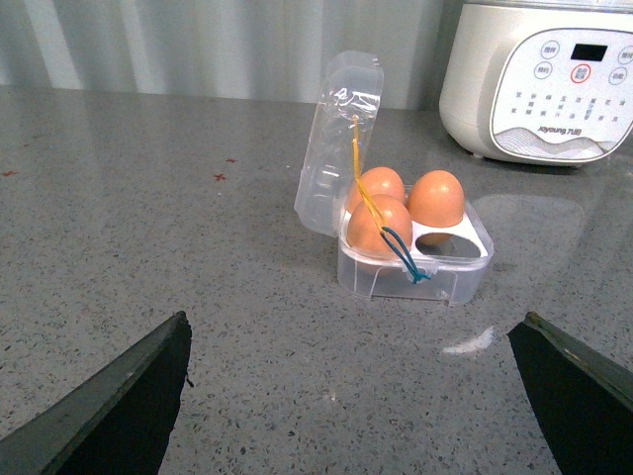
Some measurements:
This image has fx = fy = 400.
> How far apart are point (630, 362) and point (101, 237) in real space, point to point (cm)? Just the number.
35.6
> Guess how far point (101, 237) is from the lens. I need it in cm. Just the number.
29.9
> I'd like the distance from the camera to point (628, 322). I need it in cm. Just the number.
24.8
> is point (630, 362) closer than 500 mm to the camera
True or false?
True
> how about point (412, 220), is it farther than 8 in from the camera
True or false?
True
